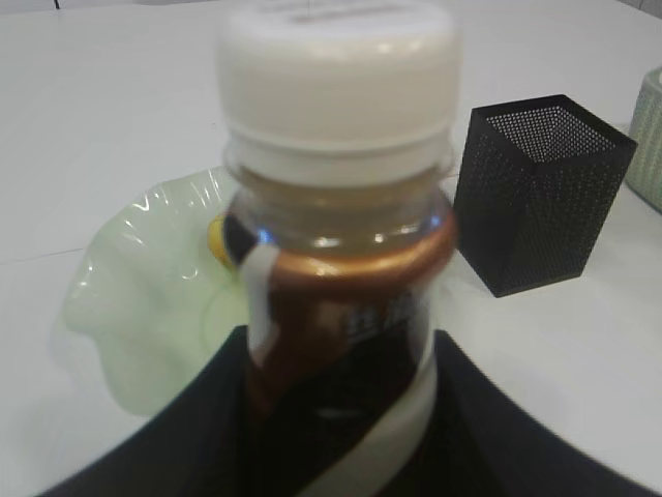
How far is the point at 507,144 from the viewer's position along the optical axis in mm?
306

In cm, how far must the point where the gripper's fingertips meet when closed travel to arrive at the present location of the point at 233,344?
2.7

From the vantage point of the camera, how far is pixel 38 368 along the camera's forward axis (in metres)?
0.305

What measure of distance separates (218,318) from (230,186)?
0.335 ft

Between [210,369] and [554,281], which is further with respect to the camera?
[554,281]

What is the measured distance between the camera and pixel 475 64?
2.171 ft

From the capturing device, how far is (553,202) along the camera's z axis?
1.014 ft

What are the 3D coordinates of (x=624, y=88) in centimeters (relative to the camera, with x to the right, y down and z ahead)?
(34.4, -16.8, 60.5)

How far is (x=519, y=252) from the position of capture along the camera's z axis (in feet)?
1.082

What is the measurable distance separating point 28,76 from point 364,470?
693mm

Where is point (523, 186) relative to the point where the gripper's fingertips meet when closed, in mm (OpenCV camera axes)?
(110, -58, 180)

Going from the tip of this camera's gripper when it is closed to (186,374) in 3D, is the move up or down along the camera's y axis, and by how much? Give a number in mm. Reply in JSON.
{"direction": "down", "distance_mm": 51}

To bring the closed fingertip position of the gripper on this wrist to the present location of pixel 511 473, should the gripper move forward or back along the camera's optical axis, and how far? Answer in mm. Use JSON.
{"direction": "back", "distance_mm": 54}

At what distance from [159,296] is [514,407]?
0.932 ft

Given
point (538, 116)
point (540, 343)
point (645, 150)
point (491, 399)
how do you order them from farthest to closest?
1. point (645, 150)
2. point (538, 116)
3. point (540, 343)
4. point (491, 399)

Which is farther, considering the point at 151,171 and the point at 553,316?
the point at 151,171

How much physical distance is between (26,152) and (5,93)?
0.489 feet

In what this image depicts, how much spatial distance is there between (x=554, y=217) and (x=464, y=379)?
255 millimetres

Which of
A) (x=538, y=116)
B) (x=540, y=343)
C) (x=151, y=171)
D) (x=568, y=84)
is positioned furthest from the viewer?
(x=568, y=84)

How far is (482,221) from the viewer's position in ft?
1.143

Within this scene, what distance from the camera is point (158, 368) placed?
0.938 ft

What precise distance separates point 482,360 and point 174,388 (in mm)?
182

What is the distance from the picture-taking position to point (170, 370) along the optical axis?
0.961 ft

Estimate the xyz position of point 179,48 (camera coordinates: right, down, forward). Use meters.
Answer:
(-0.208, -0.249, 0.698)

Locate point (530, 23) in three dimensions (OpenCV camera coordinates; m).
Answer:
(0.302, -0.318, 0.786)

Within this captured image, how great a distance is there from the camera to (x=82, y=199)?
0.435 m

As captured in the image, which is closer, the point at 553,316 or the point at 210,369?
the point at 210,369
